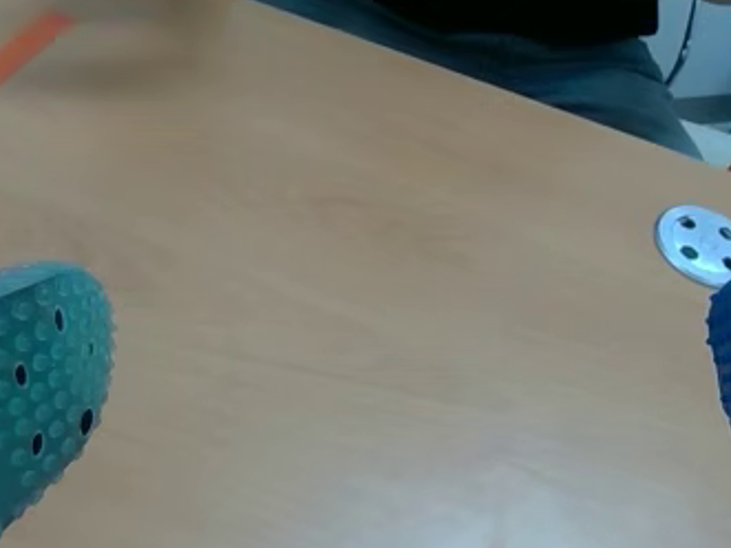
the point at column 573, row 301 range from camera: 51 centimeters
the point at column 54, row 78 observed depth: 57 centimeters
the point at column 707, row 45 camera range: 181 centimeters
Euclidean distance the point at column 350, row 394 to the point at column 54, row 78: 29 centimeters
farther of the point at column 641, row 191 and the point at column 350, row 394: the point at column 641, row 191
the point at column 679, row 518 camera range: 42 centimeters
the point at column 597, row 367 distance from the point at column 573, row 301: 5 centimeters
